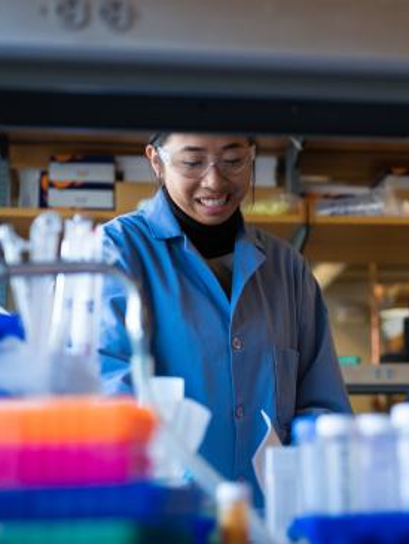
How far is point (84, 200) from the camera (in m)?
3.79
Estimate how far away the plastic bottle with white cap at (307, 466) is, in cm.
108.1
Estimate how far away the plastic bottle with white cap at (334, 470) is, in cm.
106.3
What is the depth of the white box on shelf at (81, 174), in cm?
381.6
